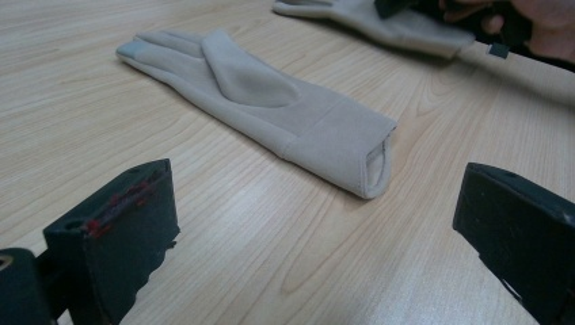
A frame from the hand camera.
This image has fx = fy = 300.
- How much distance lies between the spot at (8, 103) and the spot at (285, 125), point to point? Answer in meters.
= 0.188
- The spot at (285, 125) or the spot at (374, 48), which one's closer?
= spot at (285, 125)
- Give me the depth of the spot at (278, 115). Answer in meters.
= 0.216
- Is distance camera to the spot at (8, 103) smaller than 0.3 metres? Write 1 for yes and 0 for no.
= 1
